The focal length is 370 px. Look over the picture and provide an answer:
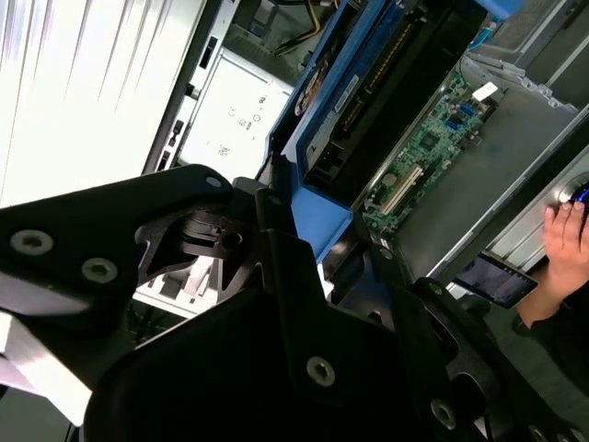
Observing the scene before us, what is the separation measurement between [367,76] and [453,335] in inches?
3.40

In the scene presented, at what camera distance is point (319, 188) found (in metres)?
0.133

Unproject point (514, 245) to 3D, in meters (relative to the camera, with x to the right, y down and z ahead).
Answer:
(0.378, 0.045, 0.616)

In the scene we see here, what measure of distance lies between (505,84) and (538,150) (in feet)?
0.438

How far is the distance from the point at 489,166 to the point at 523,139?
48 mm

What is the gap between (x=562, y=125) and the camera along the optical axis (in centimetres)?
34.7

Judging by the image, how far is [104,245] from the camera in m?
0.070

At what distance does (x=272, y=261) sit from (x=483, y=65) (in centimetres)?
43.1

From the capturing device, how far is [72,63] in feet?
0.987

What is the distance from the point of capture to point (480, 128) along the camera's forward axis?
490mm

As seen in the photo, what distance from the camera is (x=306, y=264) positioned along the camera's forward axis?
0.295ft

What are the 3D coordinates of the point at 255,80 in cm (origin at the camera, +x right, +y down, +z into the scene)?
(-3.3, -12.2, 32.1)

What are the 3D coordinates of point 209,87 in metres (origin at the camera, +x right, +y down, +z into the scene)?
(-0.074, -0.117, 0.322)

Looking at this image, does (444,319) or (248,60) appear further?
(248,60)

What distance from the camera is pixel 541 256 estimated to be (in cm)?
62.9

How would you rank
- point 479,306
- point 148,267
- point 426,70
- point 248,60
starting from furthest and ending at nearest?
point 479,306 → point 248,60 → point 426,70 → point 148,267

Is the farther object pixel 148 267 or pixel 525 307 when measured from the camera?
pixel 525 307

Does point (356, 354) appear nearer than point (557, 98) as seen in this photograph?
Yes

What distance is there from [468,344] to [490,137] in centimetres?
43.6

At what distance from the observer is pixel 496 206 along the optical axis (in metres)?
0.382

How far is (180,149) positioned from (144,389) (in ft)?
1.060

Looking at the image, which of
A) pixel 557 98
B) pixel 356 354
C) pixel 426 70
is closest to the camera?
pixel 356 354

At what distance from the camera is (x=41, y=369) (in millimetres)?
64
